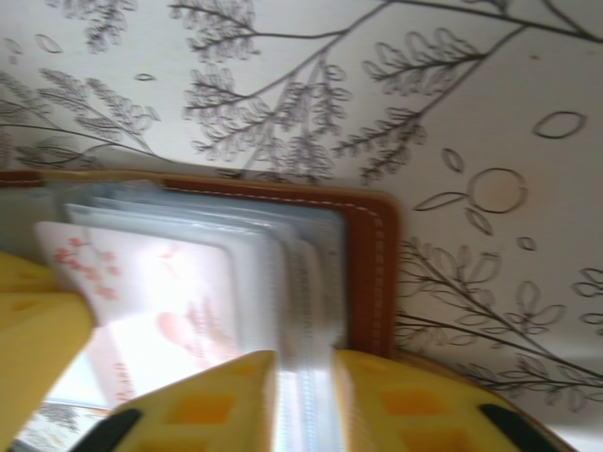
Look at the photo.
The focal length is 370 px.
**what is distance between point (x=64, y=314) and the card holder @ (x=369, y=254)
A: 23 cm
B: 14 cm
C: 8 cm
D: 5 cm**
C

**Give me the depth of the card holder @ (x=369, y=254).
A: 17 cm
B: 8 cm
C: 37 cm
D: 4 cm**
B

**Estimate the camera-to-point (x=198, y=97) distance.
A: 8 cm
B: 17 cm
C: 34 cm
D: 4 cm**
A

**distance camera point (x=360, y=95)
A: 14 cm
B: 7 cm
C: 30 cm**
B

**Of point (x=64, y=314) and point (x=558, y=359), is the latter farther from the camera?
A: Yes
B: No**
B

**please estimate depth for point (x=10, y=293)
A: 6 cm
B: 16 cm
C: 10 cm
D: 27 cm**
C

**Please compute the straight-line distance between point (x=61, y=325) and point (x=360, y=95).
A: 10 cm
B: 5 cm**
A

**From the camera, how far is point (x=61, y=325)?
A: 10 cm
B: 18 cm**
A

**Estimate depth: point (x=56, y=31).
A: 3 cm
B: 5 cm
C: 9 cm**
C

